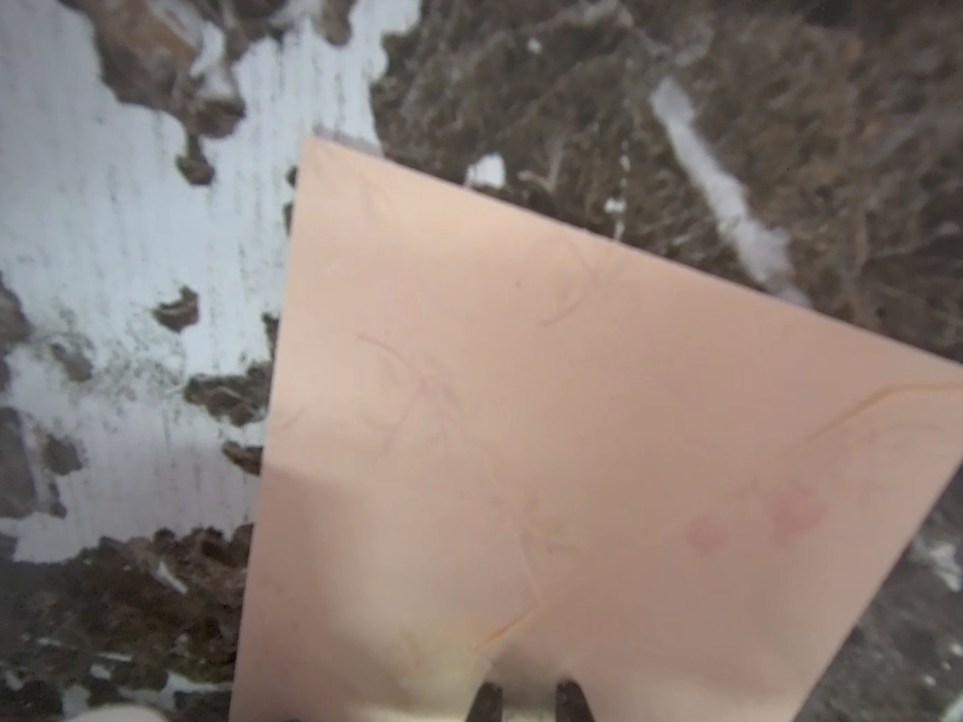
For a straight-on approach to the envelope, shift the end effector 1.6 cm to the right and 4.2 cm up.
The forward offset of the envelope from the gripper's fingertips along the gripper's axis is 0.5 cm.
